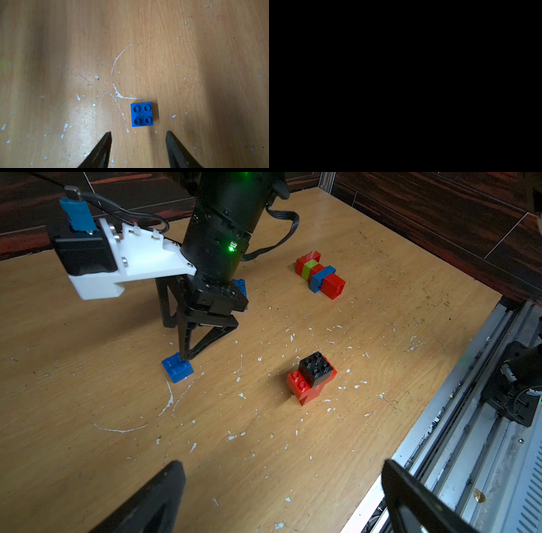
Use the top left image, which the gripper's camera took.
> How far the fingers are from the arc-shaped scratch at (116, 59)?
12.5 centimetres
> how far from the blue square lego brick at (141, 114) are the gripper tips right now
4.4 centimetres
